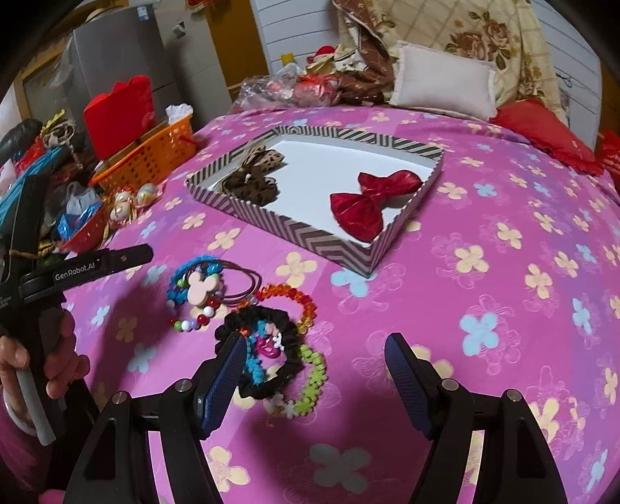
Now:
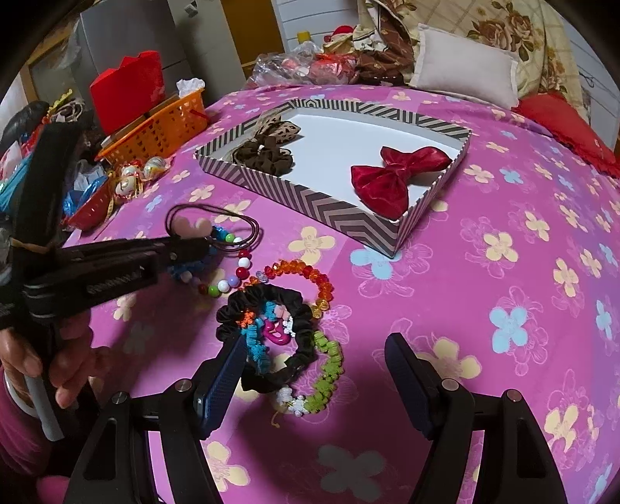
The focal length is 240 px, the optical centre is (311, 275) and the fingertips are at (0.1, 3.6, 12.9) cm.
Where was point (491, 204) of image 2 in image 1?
[464, 219]
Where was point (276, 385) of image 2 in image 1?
[270, 392]
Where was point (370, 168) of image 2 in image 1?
[347, 195]
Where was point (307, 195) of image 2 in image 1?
[291, 225]
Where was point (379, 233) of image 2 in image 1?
[355, 256]
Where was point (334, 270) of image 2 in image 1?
[316, 290]
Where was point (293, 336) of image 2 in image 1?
[283, 350]
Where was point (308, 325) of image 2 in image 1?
[295, 339]
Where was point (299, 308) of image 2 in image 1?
[286, 325]
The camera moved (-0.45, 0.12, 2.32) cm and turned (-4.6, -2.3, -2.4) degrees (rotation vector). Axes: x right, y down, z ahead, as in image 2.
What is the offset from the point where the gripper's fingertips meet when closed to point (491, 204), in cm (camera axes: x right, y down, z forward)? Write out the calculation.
In image 1: (464, 219)
Lens distortion: too large to triangulate
Estimated depth ≈ 18.8 cm
Right of the camera ≈ 18.6 cm
Down from the camera ≈ -7.4 cm
From the fingertips = (right, down, depth) − fingertips = (18.6, -7.4, 18.8) − (0.1, 3.6, 12.9) = (18.5, -11.0, 5.9) cm
Between the fingers? no
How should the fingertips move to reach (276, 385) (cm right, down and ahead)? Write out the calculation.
In image 1: (270, 392)
Lens distortion: too large to triangulate
Estimated depth ≈ 12.3 cm
Right of the camera ≈ -2.0 cm
Down from the camera ≈ 6.1 cm
From the fingertips = (right, down, depth) − fingertips = (-2.0, 6.1, 12.3) − (0.1, 3.6, 12.9) = (-2.1, 2.5, -0.6) cm
Between the fingers? no
